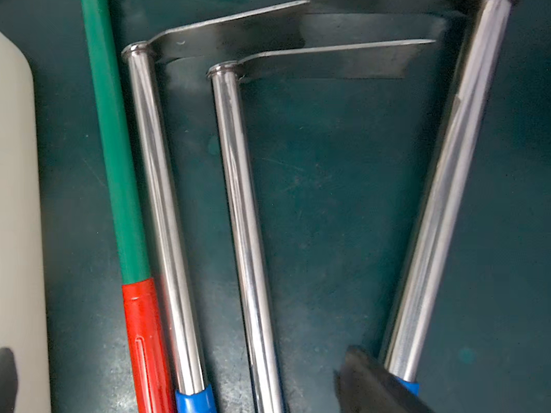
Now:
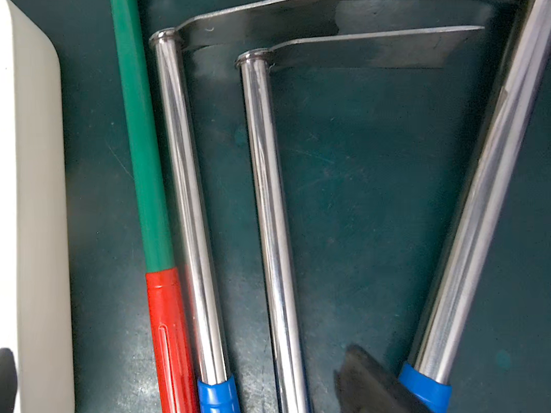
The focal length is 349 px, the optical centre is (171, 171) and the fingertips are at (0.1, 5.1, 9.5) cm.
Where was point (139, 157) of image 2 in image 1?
[113, 169]
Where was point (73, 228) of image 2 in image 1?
[48, 240]
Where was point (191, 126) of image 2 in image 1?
[164, 137]
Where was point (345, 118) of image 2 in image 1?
[313, 126]
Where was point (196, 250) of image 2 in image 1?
[171, 260]
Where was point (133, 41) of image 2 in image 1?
[106, 53]
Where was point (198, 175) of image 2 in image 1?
[172, 185]
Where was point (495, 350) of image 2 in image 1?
[459, 347]
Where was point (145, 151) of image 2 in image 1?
[120, 162]
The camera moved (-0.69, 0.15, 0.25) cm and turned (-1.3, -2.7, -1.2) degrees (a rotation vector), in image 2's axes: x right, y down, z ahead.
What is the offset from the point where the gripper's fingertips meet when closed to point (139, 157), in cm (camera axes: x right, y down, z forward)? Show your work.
In image 1: (113, 169)
Lens distortion: small
Without the rotation = (113, 169) rotated by (1.3, 2.7, 1.2) degrees = (130, 160)
Shift in x = 130 - 139 = -9 px, too small to triangulate
Depth: about 26.5 cm
Right of the camera: about -2.4 cm
Down from the camera: about -0.9 cm
Offset = (right, down, depth) - fingertips = (-2.4, -0.9, 26.5) - (0.1, 5.1, 9.5) = (-2.5, -6.0, 17.0) cm
Would closing now pinch that exact spot? no
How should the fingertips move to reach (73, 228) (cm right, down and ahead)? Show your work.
In image 1: (48, 240)
Lens distortion: small
Without the rotation = (48, 240) rotated by (1.3, 2.7, 1.2) degrees = (65, 228)
Shift in x = 65 - 73 = -8 px, too small to triangulate
Depth: about 30.0 cm
Right of the camera: about -8.5 cm
Down from the camera: about 4.6 cm
Offset = (right, down, depth) - fingertips = (-8.5, 4.6, 30.0) - (0.1, 5.1, 9.5) = (-8.6, -0.5, 20.5) cm
Would closing now pinch that exact spot? no
